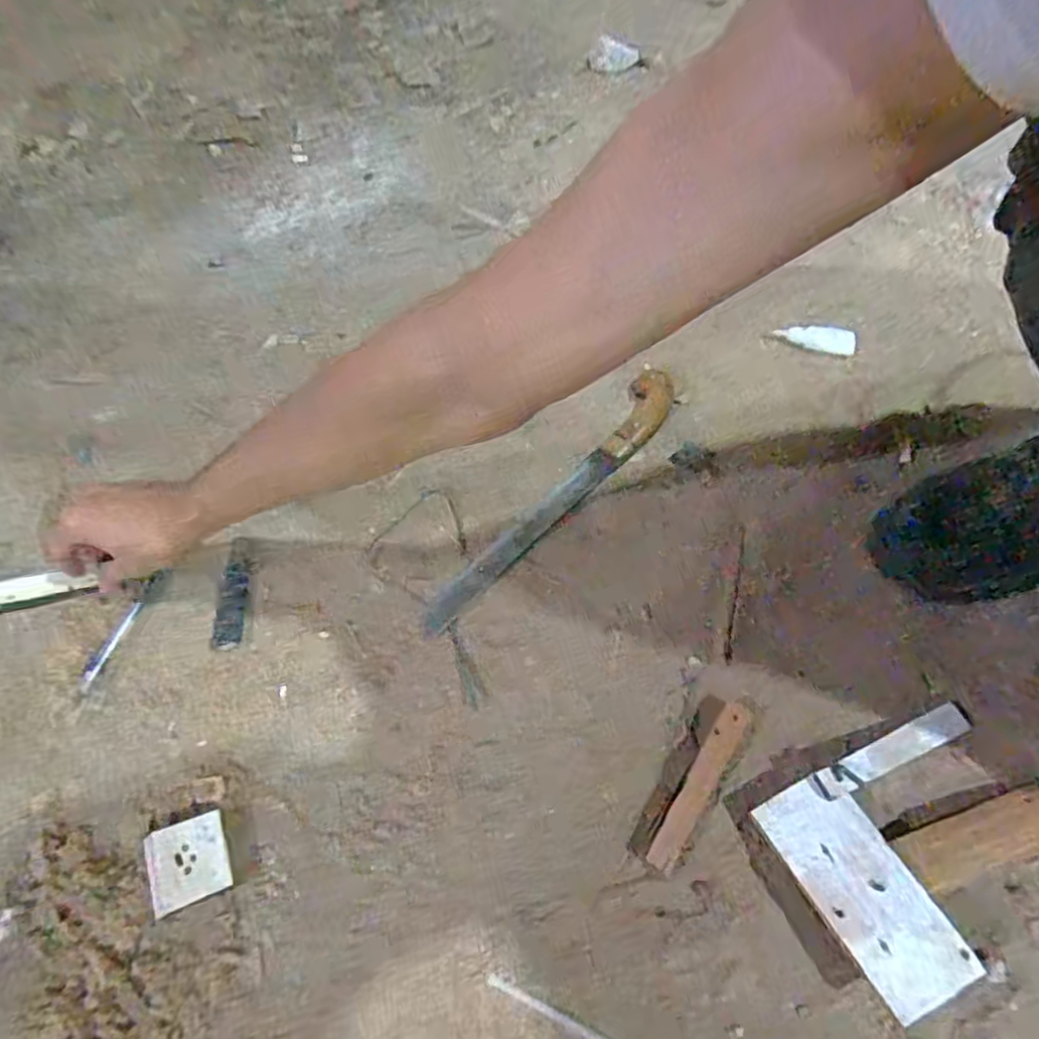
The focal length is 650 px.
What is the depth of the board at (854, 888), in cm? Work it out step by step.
Edges: (789, 787), (948, 1002)
True span ≈ 16.2 cm
Span in the image = √((948 - 789)² + (1002 - 787)²) = 267 px
Distance from the camera = focal length · true span / span in the image = 650 · 16.2 / 267 = 39.4 cm
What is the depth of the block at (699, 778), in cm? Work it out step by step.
Edges: (745, 704), (654, 871)
True span ≈ 12.8 cm
Span in the image = √((745 - 654)² + (871 - 704)²) = 190 px
Distance from the camera = focal length · true span / span in the image = 650 · 12.8 / 190 = 43.8 cm
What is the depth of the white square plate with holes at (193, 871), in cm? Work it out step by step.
Edges: (147, 878), (228, 849)
True span ≈ 5.7 cm
Span in the image = √((228 - 147)² + (878 - 849)²) = 86 px
Distance from the camera = focal length · true span / span in the image = 650 · 5.7 / 86 = 43.1 cm
